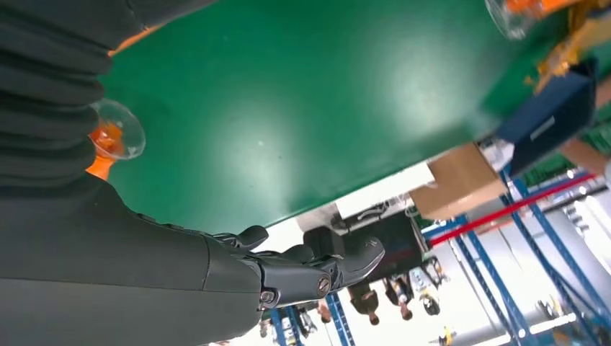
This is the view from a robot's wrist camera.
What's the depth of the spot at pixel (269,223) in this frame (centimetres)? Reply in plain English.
The z-distance from the camera to the spot at pixel (269,223) is 84.9 centimetres.

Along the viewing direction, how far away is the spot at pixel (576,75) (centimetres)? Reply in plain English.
The camera is separated from the spot at pixel (576,75) by 54.5 centimetres.

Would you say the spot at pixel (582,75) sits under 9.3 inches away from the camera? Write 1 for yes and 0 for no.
0

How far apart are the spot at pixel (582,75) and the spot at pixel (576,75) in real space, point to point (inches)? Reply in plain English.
The spot at pixel (576,75) lies at a distance from the spot at pixel (582,75) of about 0.4 inches.

